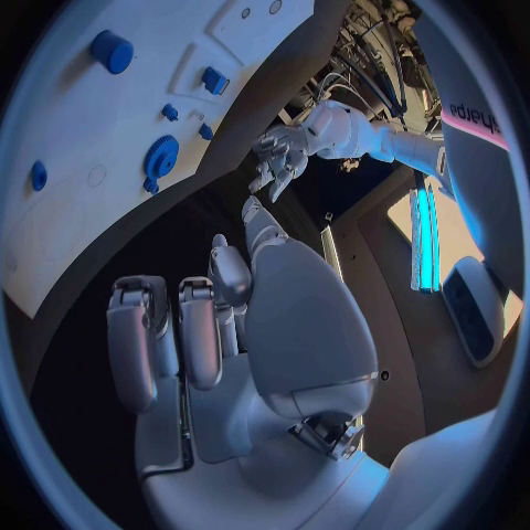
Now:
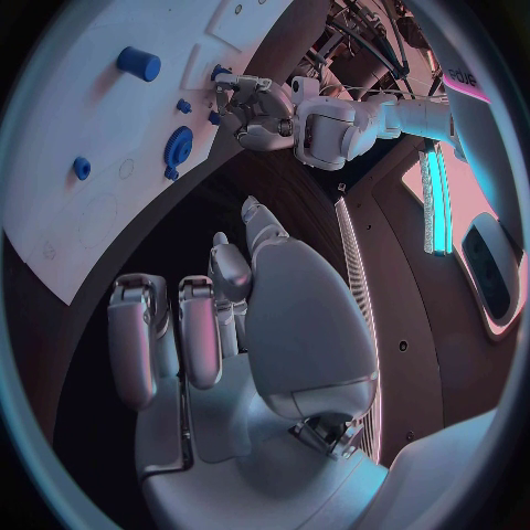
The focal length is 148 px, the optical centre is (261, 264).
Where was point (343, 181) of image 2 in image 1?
[331, 211]
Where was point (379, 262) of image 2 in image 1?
[362, 292]
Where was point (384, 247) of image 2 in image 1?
[368, 278]
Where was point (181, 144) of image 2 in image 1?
[164, 154]
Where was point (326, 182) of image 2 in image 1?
[313, 210]
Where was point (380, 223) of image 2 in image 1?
[364, 254]
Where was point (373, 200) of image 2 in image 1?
[359, 231]
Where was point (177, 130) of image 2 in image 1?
[160, 139]
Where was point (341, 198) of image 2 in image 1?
[328, 226]
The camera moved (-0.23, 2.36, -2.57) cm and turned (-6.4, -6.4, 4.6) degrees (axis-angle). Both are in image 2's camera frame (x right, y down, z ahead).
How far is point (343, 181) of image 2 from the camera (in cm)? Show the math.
Same point in image 1: (331, 211)
Lens distortion: too large to triangulate
Depth by eye ≈ 245.2 cm
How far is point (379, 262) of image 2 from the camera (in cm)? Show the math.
Same point in image 1: (362, 292)
Lens distortion: too large to triangulate
Depth by eye ≈ 145.3 cm
